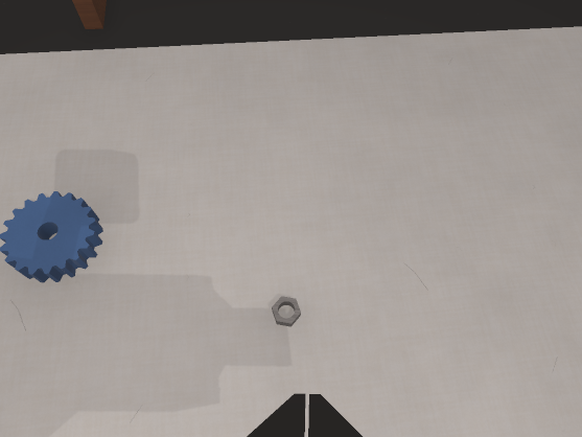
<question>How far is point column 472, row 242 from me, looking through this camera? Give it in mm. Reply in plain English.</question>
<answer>The depth is 260 mm.</answer>
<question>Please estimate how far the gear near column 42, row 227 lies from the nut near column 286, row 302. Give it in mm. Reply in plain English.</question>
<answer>It's about 132 mm.</answer>
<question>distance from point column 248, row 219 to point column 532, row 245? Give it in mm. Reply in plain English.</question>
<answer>Just about 160 mm.</answer>
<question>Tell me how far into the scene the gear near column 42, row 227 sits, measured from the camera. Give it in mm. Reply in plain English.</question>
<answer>Depth: 246 mm.</answer>
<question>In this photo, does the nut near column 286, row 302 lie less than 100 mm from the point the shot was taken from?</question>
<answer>no</answer>
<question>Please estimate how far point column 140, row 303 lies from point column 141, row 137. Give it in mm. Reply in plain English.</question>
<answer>Around 104 mm.</answer>
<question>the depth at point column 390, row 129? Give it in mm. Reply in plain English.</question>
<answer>Point column 390, row 129 sits about 293 mm away.</answer>
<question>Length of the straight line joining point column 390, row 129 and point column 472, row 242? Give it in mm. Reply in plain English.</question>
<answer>They're about 86 mm apart.</answer>
